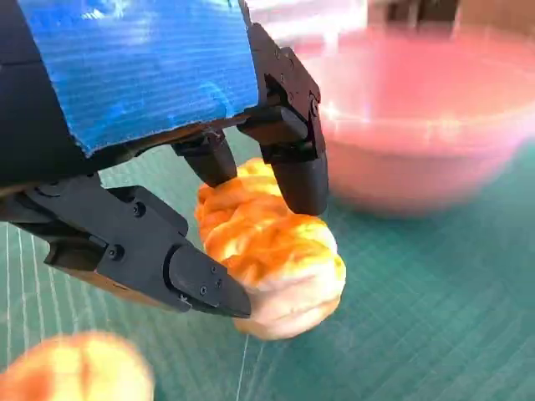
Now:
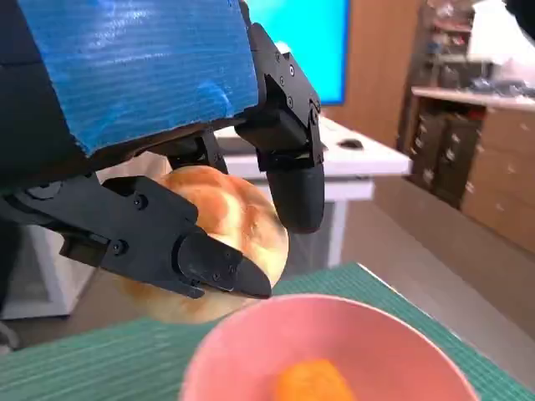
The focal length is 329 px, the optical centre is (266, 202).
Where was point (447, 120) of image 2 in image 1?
out of view
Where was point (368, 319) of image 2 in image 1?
[412, 56]
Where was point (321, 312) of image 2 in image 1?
[366, 61]
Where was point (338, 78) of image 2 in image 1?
out of view
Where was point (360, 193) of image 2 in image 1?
[353, 22]
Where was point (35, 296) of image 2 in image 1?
hidden
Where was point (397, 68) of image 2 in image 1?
out of view
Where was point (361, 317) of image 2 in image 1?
[405, 56]
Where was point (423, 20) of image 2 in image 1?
out of view
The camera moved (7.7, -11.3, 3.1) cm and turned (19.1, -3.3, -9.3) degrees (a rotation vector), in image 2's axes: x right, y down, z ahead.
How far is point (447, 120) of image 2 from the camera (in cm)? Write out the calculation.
Same point in image 1: out of view, so can't triangulate
Depth ≈ 252.2 cm
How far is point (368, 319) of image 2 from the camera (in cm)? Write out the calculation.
Same point in image 1: (412, 56)
Lens distortion: small
With the camera's turn undone = (412, 56) rotated by (-19.1, 3.3, 9.3) degrees = (436, 197)
Shift in y = 197 − 319 = -122 px
Pixels from centre = 197 − 202 = -5 px
Depth = (focal length × move down − pixels from centre × move ahead) ÷ shift = (329 × (-11.3) − (-5) × 3.1) ÷ (-122) = (-3717.7 − (-15.5)) ÷ (-122) = -3702.2 ÷ (-122) = 30.3 cm
